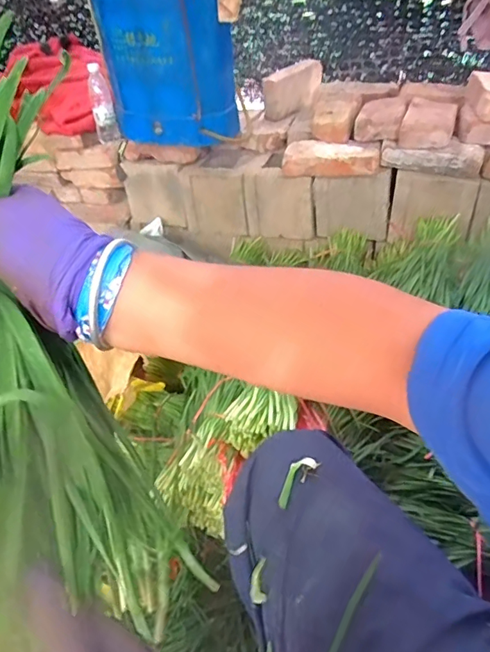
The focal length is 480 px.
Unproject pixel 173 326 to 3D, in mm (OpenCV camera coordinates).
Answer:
(-40, 1, 272)

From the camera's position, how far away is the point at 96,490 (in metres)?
0.297

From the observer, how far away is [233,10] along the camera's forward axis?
3.242 ft

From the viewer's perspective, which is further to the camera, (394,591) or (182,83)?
(182,83)

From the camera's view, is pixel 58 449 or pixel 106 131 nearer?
pixel 58 449

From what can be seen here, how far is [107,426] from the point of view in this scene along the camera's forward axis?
0.326 meters

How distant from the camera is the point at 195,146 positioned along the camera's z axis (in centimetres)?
142.4

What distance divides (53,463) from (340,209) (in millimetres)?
1151

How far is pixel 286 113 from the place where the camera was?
152.4cm

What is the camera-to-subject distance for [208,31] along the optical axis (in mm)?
1205

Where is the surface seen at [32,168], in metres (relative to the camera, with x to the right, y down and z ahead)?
(-0.705, -0.522, 1.602)

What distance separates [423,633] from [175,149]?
1317mm

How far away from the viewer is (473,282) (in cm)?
104.1

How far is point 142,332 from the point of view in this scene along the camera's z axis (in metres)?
0.275

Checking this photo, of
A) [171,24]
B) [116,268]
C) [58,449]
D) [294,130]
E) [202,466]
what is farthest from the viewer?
[294,130]

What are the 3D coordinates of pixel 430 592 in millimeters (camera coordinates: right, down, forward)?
(170, 245, 444)

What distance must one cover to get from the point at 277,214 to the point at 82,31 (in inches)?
41.97

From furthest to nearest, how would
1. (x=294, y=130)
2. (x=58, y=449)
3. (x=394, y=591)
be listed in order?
(x=294, y=130) > (x=394, y=591) > (x=58, y=449)

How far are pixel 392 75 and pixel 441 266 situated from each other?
73.3 cm

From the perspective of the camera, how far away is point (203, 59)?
48.71 inches

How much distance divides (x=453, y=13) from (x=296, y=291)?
1.405 metres

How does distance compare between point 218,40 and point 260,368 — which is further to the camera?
point 218,40

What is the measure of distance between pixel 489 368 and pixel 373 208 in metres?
1.109
